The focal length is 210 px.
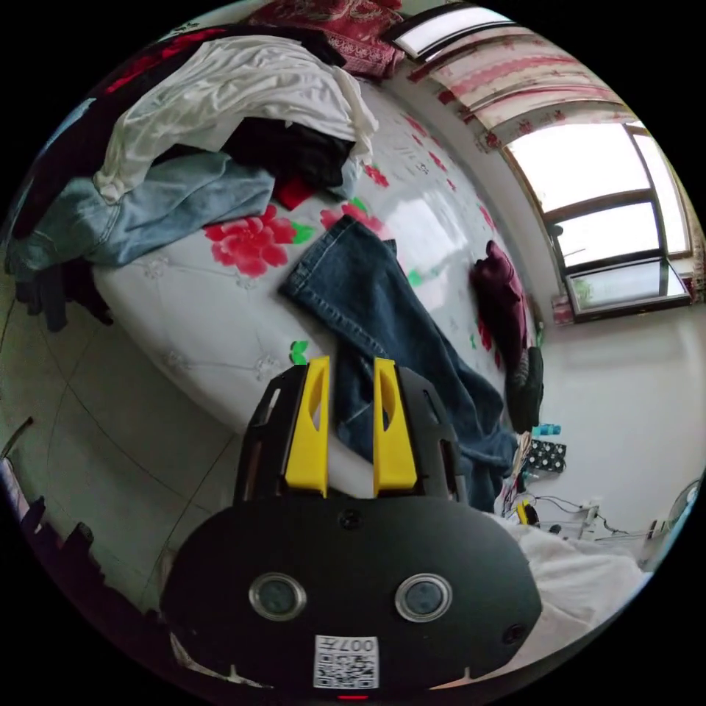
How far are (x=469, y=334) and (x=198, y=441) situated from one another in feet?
3.755

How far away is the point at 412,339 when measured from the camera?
34.0 cm

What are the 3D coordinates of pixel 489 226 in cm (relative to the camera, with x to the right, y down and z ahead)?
(85.9, -84.6, 99.2)

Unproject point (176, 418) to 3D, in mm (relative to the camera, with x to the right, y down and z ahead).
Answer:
(-786, 262, 684)

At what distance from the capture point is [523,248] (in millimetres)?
1250

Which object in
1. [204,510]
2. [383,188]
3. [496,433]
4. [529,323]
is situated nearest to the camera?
[383,188]

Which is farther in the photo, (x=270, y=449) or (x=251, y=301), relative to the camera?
(x=251, y=301)

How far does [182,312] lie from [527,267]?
2.231 meters

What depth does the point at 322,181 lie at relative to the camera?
0.809 feet

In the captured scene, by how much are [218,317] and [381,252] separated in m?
0.254

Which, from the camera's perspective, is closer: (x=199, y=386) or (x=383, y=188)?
(x=199, y=386)

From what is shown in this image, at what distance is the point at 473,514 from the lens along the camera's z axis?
0.148ft

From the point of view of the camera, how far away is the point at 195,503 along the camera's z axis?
2.170 feet

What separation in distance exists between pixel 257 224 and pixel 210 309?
0.139 meters

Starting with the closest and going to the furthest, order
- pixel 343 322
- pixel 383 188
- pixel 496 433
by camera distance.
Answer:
pixel 343 322 → pixel 383 188 → pixel 496 433

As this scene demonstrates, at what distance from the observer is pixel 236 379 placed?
8.15 inches

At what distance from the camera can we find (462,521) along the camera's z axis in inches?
1.71

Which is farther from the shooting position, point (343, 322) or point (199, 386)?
point (343, 322)

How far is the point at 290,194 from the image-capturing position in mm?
246

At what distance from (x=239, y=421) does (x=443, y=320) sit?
0.455 meters

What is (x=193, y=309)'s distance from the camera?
0.602 feet

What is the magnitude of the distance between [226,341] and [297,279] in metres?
0.113

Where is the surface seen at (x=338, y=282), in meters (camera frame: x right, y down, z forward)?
(-0.023, -0.109, 0.281)
